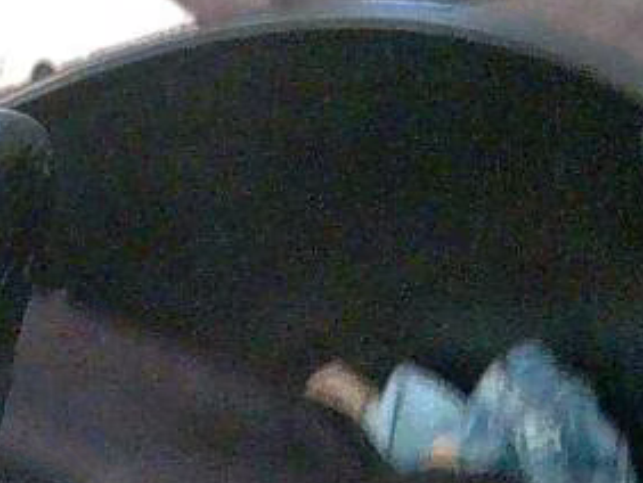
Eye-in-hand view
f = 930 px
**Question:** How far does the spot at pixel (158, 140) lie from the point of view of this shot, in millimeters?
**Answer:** Depth: 340 millimeters.

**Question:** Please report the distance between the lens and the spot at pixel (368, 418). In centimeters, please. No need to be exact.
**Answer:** That's 36 centimeters.

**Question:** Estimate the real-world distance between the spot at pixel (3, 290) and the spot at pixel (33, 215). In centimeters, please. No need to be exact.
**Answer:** They're about 1 centimeter apart.

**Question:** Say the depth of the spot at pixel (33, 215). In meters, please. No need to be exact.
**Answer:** Maybe 0.09 meters.

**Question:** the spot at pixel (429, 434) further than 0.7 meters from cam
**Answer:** no

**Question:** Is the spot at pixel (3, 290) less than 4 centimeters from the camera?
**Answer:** no

